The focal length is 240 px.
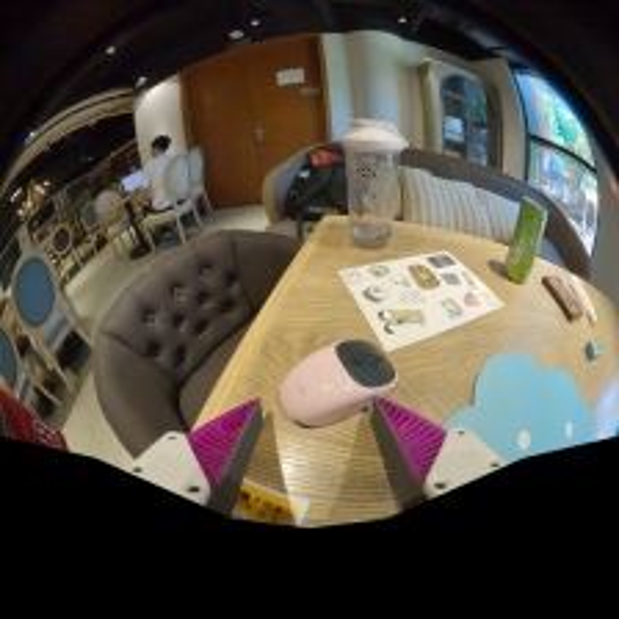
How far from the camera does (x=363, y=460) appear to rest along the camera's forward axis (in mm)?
163

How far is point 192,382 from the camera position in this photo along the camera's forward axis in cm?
53.2

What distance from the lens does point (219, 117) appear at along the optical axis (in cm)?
221.6

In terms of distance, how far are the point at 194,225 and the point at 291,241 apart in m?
2.642

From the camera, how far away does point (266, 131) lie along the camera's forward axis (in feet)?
7.691

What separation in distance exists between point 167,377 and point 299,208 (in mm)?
880

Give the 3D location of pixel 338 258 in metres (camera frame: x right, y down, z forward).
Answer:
(0.046, -0.081, 0.382)

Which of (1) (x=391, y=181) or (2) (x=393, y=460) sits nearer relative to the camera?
(2) (x=393, y=460)

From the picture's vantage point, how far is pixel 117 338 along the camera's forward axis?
1.266 ft

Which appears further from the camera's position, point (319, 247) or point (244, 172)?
point (244, 172)

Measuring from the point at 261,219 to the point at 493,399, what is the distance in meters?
2.749

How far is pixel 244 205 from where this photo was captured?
306.3 cm

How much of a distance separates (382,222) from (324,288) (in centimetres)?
14.8

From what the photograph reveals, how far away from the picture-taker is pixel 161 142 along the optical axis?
64.91 inches

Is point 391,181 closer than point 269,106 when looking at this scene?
Yes

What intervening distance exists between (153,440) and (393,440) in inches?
14.53

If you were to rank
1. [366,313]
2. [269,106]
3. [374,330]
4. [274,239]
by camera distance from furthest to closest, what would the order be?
[269,106], [274,239], [366,313], [374,330]

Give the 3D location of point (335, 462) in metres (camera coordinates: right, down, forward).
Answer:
(0.021, 0.123, 0.164)

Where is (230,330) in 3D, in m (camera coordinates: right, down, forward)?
(-0.219, 0.059, 0.644)

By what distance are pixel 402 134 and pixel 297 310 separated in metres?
2.762

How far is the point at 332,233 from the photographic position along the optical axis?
0.447m

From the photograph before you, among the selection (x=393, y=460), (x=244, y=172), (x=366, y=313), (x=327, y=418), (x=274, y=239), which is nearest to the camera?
(x=393, y=460)

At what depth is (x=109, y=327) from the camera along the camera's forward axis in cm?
37.8
